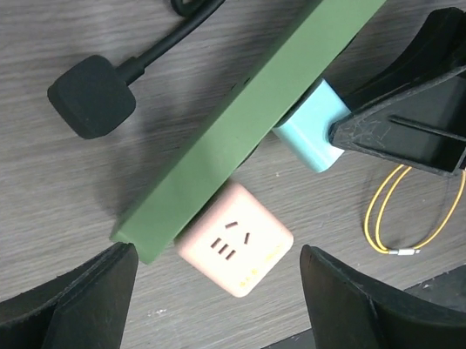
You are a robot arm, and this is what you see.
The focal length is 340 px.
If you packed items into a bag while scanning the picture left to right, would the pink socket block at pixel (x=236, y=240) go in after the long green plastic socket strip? no
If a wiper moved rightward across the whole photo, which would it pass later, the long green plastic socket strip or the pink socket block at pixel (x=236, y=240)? the long green plastic socket strip
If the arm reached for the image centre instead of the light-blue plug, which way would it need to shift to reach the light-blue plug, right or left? right
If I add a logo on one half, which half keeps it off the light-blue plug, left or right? left
